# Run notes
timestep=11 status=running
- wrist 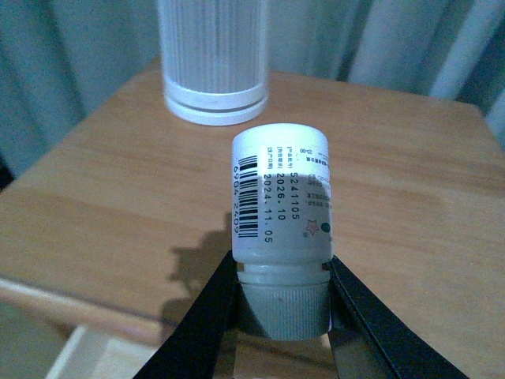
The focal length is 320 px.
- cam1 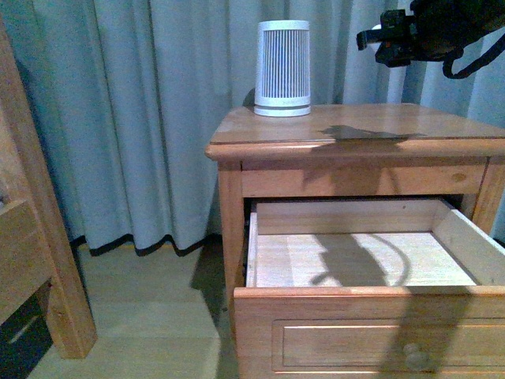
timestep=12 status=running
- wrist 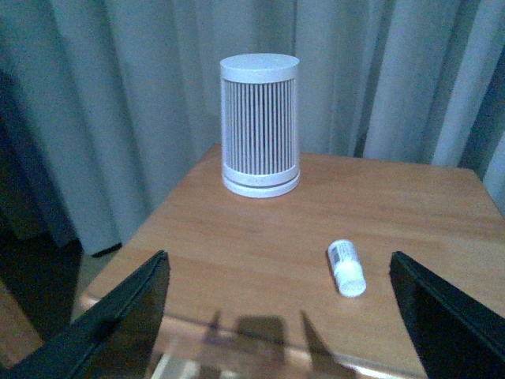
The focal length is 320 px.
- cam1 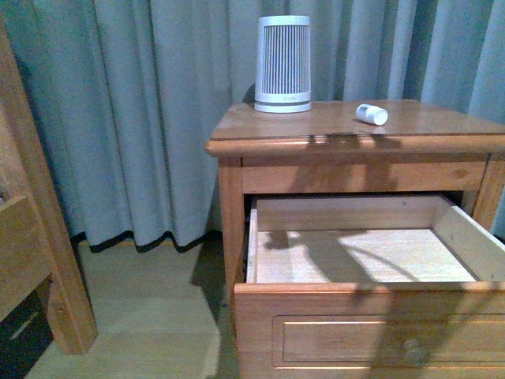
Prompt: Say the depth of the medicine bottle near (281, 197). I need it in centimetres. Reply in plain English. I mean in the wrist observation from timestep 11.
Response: Close to 8.4 centimetres.

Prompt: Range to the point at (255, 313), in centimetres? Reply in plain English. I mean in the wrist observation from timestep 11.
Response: Approximately 8.2 centimetres.

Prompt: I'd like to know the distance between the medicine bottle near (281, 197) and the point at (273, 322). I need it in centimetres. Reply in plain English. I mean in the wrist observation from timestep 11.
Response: That's roughly 3.2 centimetres.

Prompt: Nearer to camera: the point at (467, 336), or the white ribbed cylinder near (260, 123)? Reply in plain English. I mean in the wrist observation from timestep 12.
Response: The point at (467, 336) is closer.

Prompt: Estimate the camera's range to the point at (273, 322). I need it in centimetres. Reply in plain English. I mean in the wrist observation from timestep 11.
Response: Estimated at 8.0 centimetres.

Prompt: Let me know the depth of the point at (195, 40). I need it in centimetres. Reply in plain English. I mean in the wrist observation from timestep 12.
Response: Looks like 61.7 centimetres.

